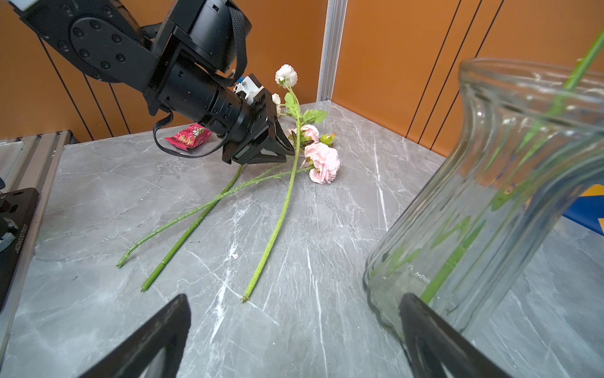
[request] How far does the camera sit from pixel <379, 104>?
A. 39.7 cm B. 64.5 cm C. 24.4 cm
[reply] B
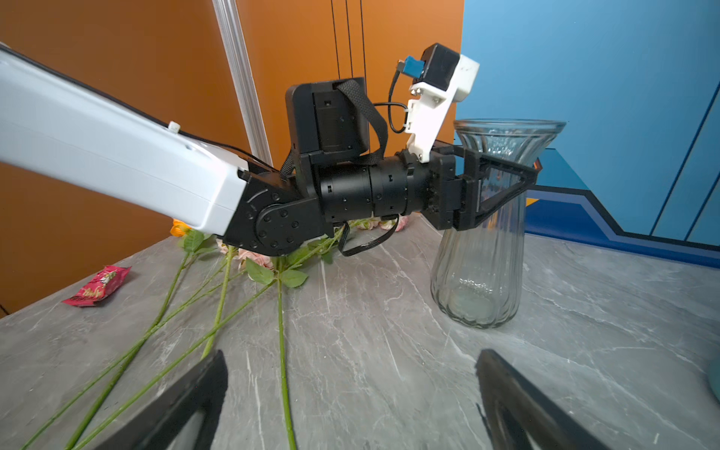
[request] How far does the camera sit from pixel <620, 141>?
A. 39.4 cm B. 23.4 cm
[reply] A
